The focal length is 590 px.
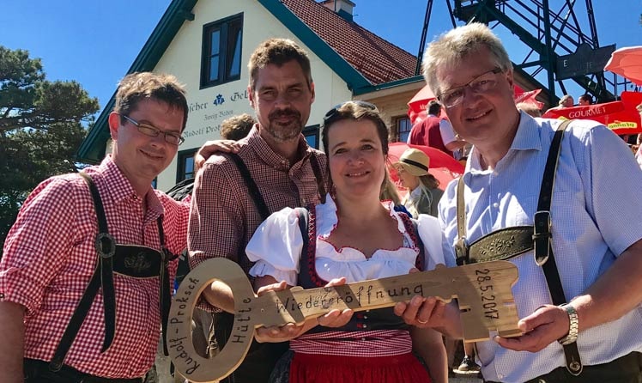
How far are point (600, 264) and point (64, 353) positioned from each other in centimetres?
188

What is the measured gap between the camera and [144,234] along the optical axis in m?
2.50

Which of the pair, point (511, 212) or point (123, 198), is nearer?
point (511, 212)

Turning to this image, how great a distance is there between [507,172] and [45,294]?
1770mm

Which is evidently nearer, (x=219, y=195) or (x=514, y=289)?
(x=514, y=289)

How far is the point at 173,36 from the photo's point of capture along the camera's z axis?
1400 cm

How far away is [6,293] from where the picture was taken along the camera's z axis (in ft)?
6.92

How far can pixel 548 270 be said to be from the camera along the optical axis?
1835 millimetres

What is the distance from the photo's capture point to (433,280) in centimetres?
169

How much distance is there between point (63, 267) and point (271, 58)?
1.23m

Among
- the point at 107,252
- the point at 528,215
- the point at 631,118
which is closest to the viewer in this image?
the point at 528,215

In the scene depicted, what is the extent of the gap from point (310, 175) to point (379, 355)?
984 millimetres

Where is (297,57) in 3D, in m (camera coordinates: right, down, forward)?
(-0.11, -0.60, 2.66)

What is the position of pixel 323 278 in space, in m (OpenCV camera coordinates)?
(0.01, 0.31, 2.09)

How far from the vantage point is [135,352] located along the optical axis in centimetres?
236

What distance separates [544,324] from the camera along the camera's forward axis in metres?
1.64

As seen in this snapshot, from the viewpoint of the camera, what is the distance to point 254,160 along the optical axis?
2607 mm

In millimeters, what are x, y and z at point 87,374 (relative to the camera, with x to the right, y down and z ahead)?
(-877, 687, 2203)

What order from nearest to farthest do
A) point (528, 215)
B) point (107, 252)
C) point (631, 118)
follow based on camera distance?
point (528, 215) → point (107, 252) → point (631, 118)

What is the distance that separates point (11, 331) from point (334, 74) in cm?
922

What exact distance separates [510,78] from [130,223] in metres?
1.62

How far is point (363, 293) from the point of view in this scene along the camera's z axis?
173cm

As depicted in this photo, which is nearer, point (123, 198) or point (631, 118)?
point (123, 198)
